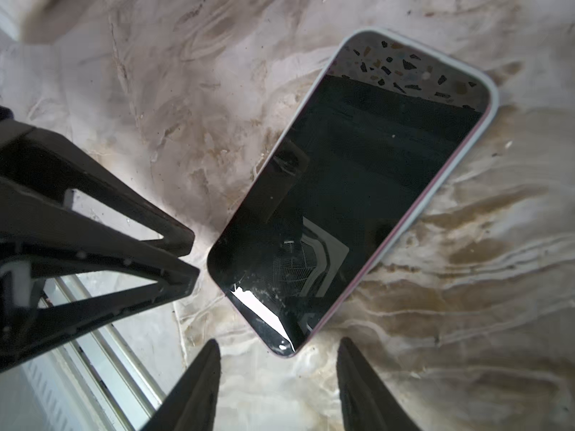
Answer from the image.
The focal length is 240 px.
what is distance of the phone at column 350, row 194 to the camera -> About 11.9 centimetres from the camera.
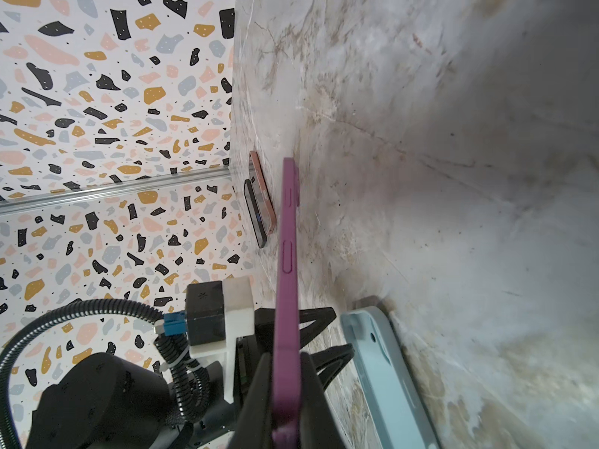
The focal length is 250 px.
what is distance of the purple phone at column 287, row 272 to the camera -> About 9.3 centimetres from the camera.
